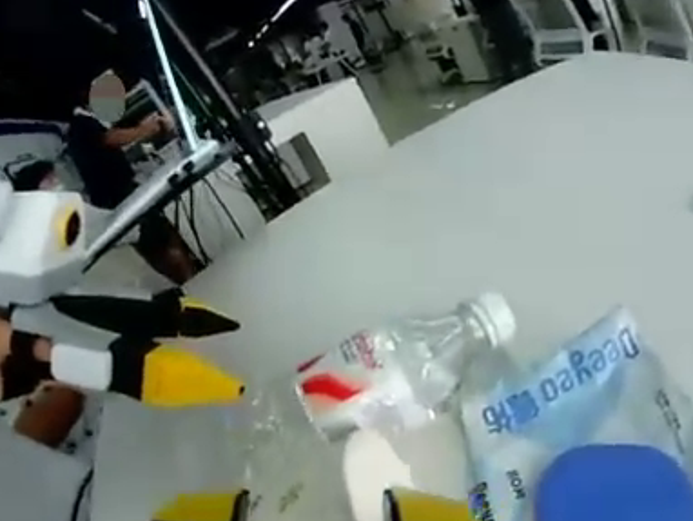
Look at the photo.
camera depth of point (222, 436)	24.7 centimeters
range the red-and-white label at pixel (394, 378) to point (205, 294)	35.9 centimeters
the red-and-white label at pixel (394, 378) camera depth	16.4 centimeters
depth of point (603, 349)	14.9 centimeters
